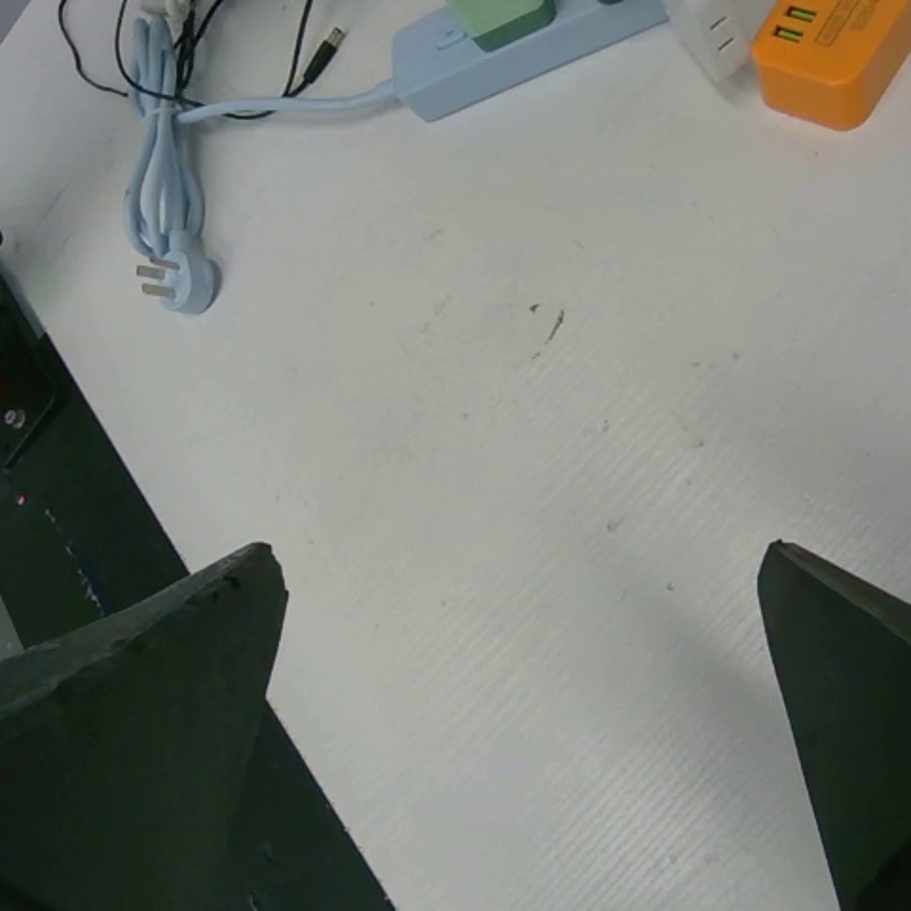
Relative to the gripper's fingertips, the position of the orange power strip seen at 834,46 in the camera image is higher.
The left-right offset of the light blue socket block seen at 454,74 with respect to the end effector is 3.7 cm left.
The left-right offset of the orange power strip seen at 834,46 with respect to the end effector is 11.6 cm right.
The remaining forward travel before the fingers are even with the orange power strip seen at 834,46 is 23.6 cm.
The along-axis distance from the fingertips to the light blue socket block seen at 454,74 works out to 32.3 cm.
